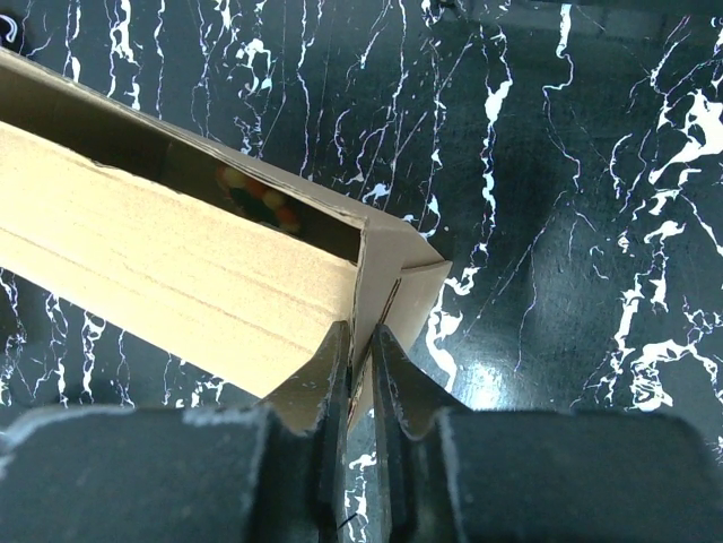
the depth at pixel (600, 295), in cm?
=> 29 cm.
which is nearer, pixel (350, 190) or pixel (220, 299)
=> Pixel (220, 299).
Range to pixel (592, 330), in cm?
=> 29 cm.
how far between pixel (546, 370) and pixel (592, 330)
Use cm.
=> 4 cm.
